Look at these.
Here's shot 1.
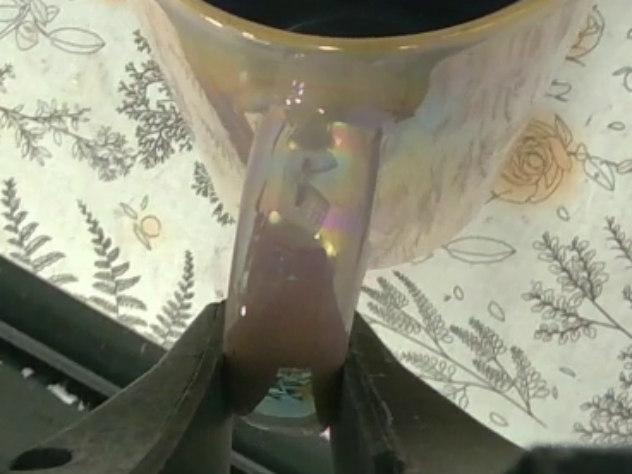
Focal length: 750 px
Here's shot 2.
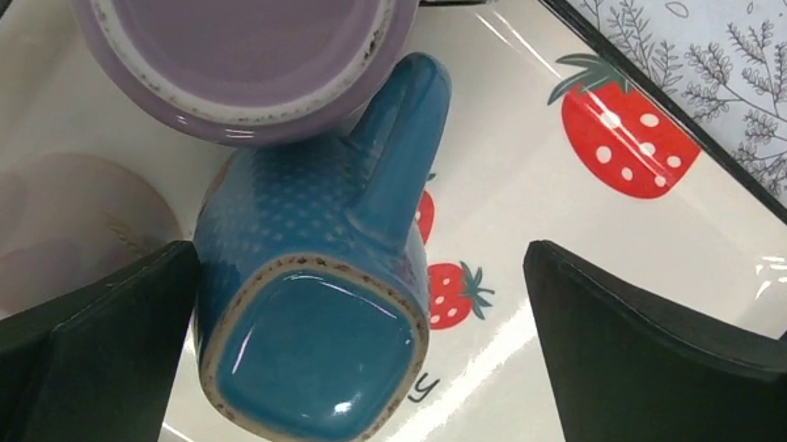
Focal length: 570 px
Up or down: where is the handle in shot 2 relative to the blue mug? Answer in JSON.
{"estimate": "up"}
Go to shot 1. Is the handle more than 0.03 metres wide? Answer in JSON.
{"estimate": false}
